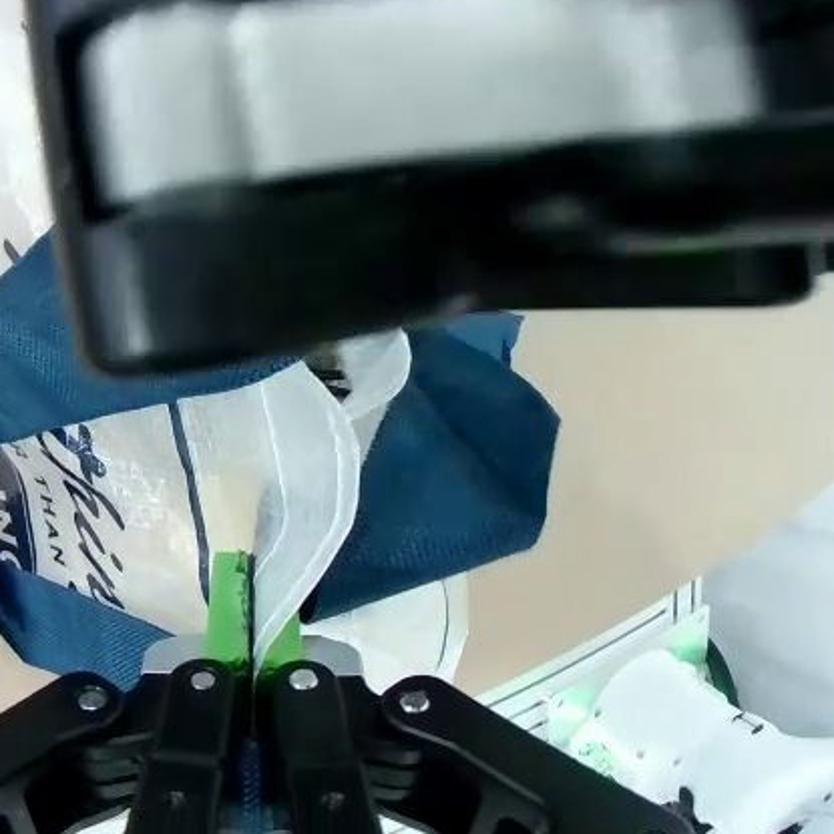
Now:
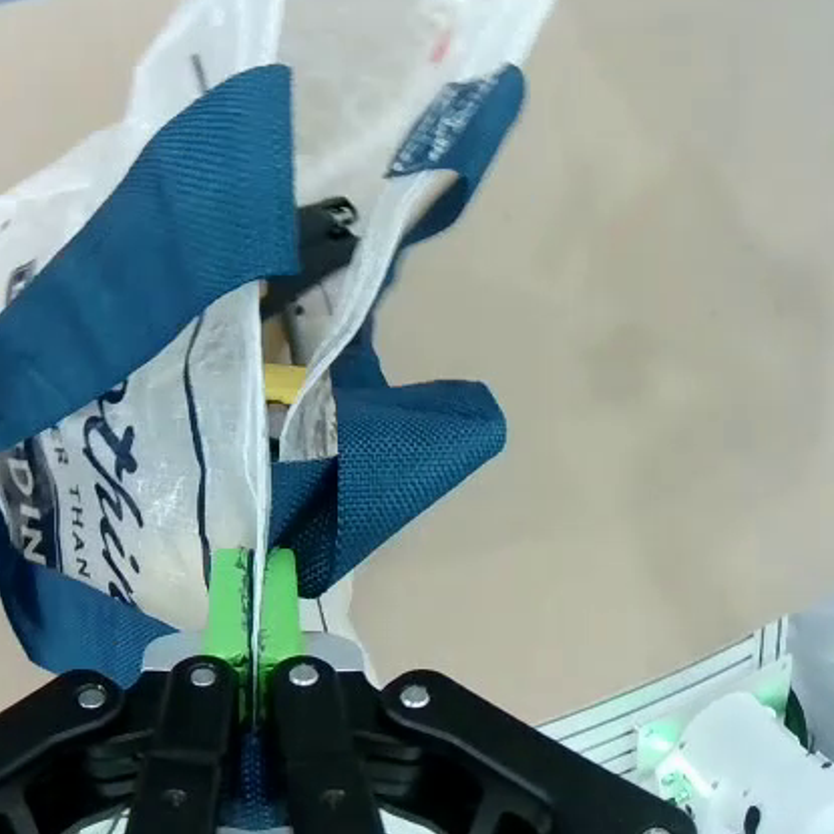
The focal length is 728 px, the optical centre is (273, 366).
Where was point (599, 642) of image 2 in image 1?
[501, 619]
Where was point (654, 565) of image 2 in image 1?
[559, 525]
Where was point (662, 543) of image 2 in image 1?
[567, 499]
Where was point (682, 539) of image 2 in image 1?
[590, 492]
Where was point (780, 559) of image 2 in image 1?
[702, 508]
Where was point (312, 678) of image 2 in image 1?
on the gripper
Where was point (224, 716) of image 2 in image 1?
on the gripper
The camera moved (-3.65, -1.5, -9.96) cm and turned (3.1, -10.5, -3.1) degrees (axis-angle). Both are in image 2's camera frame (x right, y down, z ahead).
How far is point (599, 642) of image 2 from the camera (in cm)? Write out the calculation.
In image 1: (501, 619)
Lens distortion: too large to triangulate
Estimated depth ≈ 50.7 cm
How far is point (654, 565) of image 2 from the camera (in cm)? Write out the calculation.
In image 1: (559, 525)
Lens distortion: too large to triangulate
Estimated depth ≈ 50.6 cm
